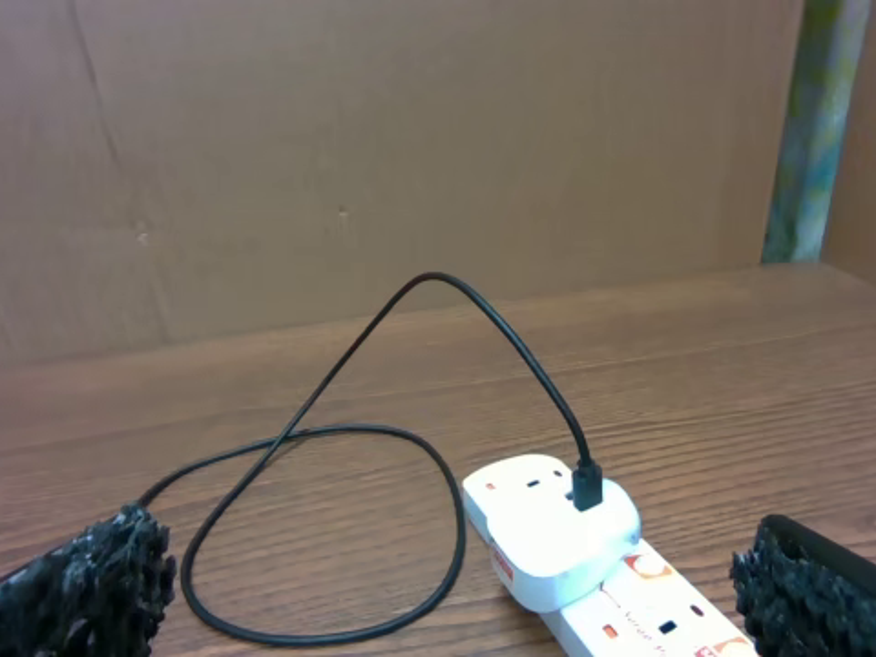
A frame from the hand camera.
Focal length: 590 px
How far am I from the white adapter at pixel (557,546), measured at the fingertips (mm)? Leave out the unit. 186
